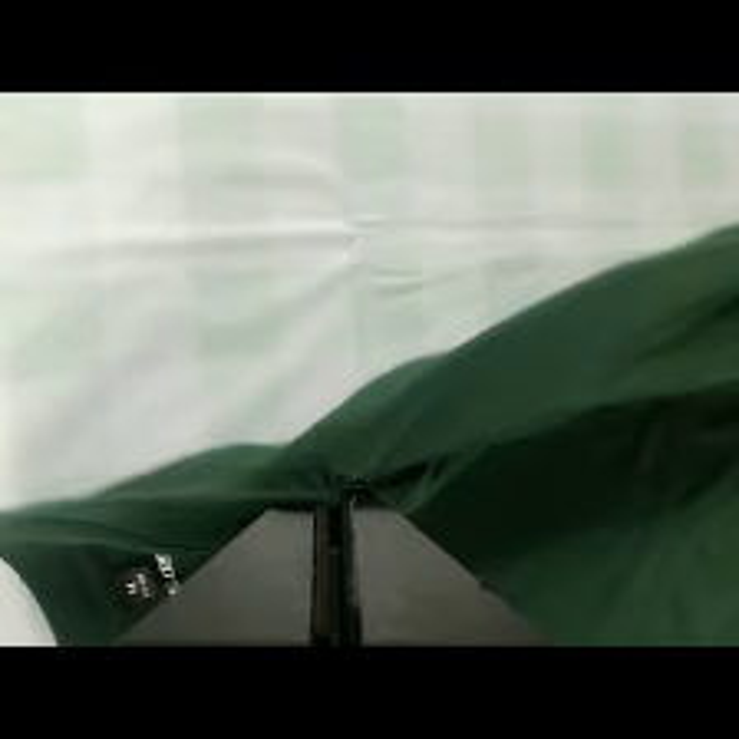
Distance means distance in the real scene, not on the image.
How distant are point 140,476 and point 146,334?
0.060 meters

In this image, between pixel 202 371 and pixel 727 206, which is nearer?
pixel 202 371

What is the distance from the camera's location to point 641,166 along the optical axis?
1.544ft

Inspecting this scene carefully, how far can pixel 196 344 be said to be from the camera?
34.5 centimetres

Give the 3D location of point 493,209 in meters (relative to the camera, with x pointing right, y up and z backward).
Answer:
(0.079, 0.092, -0.420)

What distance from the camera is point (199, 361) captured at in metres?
0.345

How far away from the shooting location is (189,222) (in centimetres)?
34.6

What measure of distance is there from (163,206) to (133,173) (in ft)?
0.059

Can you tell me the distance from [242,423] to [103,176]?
120 mm

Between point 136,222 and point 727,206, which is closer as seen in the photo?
point 136,222

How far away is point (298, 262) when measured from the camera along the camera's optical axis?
0.369 metres

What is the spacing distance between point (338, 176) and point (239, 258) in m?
0.067

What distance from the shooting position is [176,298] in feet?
1.123

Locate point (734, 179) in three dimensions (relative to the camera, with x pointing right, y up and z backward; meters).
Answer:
(0.249, 0.130, -0.506)

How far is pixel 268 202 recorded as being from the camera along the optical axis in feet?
1.193

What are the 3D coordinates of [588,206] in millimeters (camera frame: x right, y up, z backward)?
(139, 100, -451)

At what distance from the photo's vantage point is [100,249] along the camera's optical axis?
32.9 cm

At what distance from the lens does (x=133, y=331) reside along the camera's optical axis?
333 millimetres

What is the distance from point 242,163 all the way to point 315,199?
38 mm
